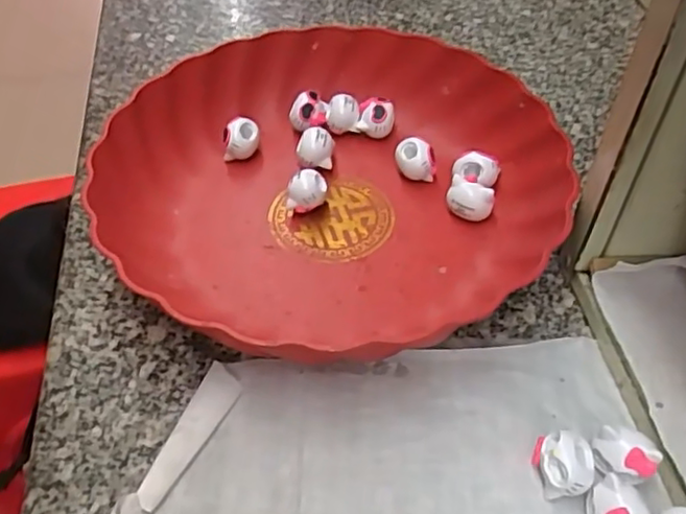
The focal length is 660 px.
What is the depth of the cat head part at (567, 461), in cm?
26.3
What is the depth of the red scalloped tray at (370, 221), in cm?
36.1
